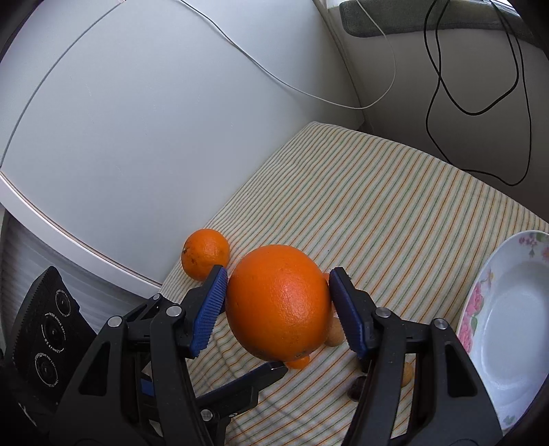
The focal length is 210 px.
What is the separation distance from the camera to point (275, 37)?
0.874 ft

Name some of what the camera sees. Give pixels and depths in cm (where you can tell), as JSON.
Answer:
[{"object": "floral plate", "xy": [508, 329]}, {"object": "striped tabletop", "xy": [395, 192], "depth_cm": 20.7}, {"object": "smaller orange", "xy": [205, 253], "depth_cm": 24.5}, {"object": "large orange", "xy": [278, 302], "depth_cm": 9.3}]

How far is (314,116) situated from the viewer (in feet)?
1.27

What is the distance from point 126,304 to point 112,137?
35.6cm

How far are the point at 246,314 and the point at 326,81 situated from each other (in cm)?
43.8

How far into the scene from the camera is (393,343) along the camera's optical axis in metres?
0.05

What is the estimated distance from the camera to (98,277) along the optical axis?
11.83 inches

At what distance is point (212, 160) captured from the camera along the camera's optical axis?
0.32 meters

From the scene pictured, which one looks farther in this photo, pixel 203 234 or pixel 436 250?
pixel 203 234

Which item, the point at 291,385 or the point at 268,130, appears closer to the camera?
the point at 291,385

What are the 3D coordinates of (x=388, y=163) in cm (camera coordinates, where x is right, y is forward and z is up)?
(14.1, 23.1, 6.6)

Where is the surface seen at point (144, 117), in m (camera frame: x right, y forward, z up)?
(-0.181, 0.227, 0.137)

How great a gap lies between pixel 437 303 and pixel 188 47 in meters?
0.42

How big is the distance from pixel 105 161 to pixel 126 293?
0.946 ft

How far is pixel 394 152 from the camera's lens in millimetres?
234

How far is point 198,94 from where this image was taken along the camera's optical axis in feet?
0.84

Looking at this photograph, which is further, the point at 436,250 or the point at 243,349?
the point at 243,349

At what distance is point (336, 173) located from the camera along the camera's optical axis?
265 mm
